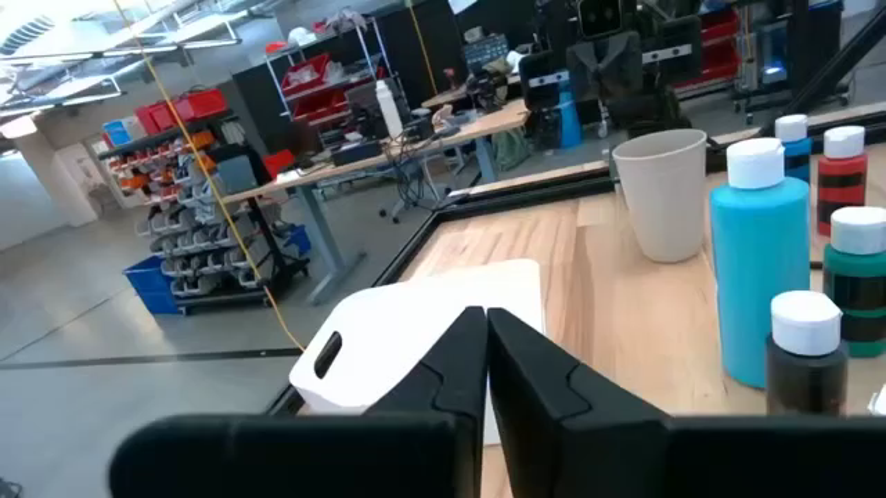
Q1. Distance from the jaw tips to the white cap at column 807, row 313 along the approach axis in millimetres?
A1. 91

Q2. Robot self-check: advance 200 millimetres in gripper direction; still short of the blue bottle at column 762, row 202?
A2. no

Q3. Side offset from my fingertips to the white cap at column 807, row 313 in millimetres? Count left as positive.
A3. -160

Q4. Side offset from my fingertips to the blue bottle at column 762, row 202 in millimetres? Count left as positive.
A4. -163

